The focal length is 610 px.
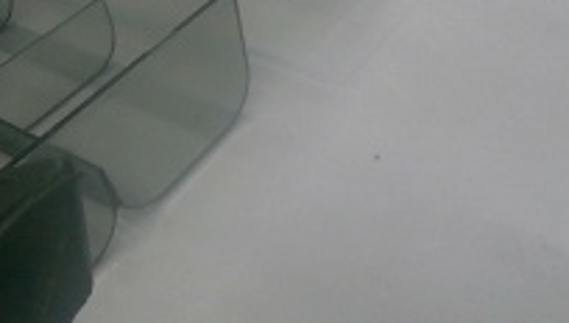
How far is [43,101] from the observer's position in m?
0.214

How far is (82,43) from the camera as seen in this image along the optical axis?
0.719ft

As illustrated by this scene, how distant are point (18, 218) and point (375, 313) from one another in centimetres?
9.6

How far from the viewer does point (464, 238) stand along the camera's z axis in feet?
0.515

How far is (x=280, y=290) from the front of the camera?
0.502 feet

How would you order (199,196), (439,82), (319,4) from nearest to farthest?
(199,196) < (439,82) < (319,4)

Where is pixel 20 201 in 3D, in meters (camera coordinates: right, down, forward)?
(-0.030, 0.005, 0.073)

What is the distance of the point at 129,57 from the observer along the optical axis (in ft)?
0.731

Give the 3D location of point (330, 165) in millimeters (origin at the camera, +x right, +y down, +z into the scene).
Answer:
(14, 1, 180)

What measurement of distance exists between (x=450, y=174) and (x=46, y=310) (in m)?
0.124

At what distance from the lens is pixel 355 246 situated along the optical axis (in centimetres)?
15.9

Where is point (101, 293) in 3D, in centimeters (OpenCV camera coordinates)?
(-4.6, 3.4, 15.9)

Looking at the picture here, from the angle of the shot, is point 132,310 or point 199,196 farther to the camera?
point 199,196

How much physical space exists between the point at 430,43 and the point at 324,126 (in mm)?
57

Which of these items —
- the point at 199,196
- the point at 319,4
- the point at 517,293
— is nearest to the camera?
the point at 517,293

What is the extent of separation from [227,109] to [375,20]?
0.074 metres

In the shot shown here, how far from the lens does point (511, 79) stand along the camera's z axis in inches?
7.78

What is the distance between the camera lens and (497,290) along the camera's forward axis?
0.477 ft

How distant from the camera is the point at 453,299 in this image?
14.5 centimetres

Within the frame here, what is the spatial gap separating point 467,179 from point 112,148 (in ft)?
0.316

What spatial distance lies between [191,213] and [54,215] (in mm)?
97

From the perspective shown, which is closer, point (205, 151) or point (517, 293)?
point (517, 293)
